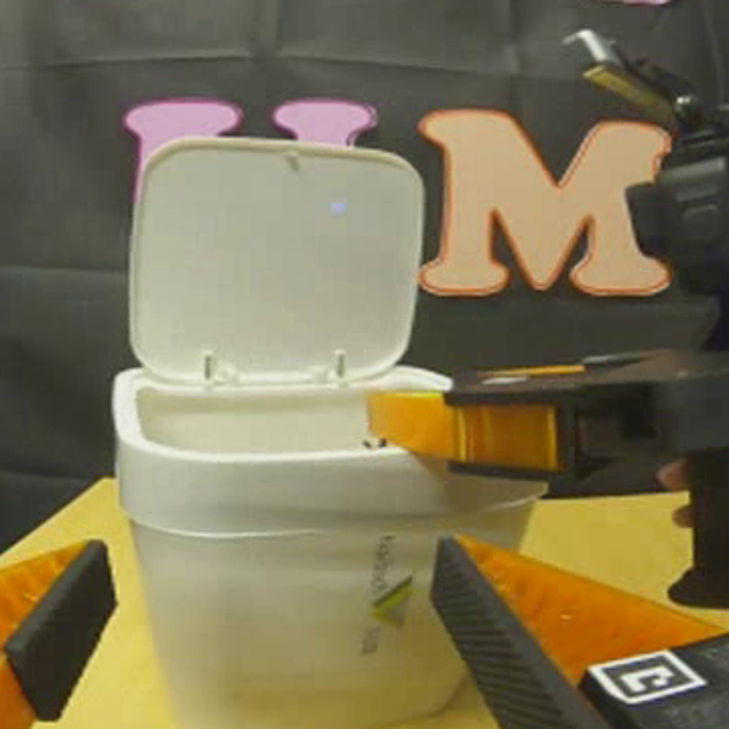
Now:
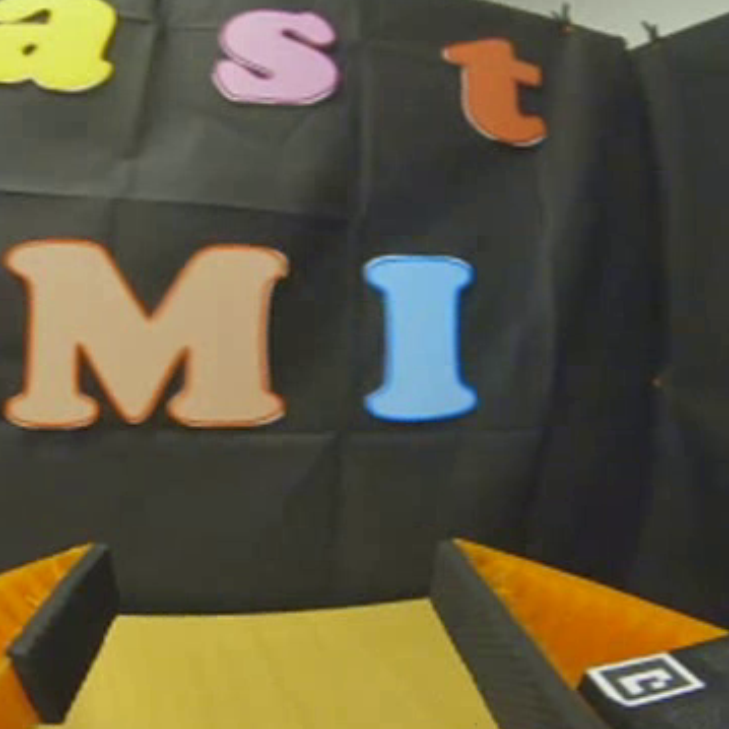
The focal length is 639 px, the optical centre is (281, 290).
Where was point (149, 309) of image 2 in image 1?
[557, 178]
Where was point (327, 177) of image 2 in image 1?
[689, 69]
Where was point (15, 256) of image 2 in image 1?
[429, 124]
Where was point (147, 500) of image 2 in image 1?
[550, 368]
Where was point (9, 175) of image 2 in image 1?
[405, 52]
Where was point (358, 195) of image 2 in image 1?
[716, 87]
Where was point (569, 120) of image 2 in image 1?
out of view
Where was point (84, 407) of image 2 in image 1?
[496, 273]
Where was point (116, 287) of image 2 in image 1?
[527, 155]
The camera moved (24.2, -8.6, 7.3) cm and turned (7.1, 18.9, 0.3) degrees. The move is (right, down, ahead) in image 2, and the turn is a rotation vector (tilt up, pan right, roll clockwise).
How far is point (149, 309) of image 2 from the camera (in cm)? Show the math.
Match in image 1: (557, 178)
Lens distortion: too large to triangulate
Depth by eye ≈ 75.8 cm
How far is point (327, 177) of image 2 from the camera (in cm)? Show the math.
Match in image 1: (689, 69)
Lens distortion: too large to triangulate
Depth by eye ≈ 85.1 cm
